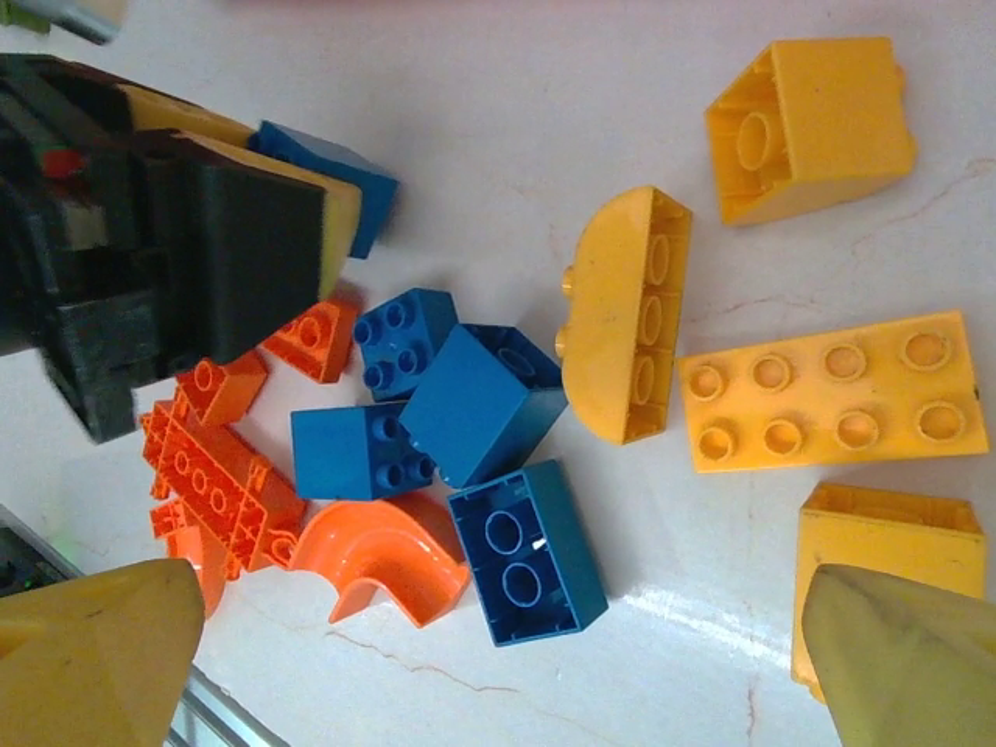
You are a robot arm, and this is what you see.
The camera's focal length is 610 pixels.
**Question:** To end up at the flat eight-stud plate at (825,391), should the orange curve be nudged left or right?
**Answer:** right

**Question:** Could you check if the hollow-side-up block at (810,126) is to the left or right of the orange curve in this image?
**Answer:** right

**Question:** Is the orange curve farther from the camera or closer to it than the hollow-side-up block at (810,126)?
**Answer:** farther

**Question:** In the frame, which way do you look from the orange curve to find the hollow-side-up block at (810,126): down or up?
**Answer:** up

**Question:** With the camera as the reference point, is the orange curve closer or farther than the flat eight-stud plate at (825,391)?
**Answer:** farther

